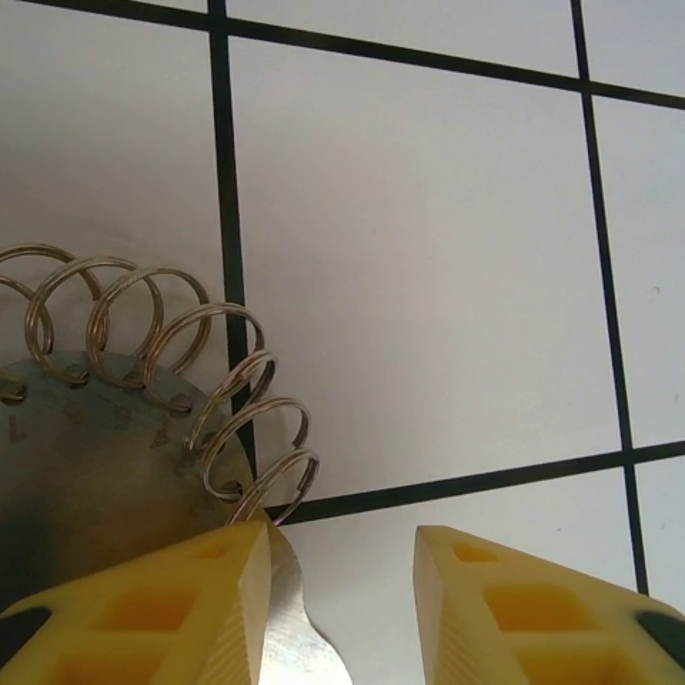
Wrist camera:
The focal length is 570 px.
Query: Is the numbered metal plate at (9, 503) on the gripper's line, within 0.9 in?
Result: No
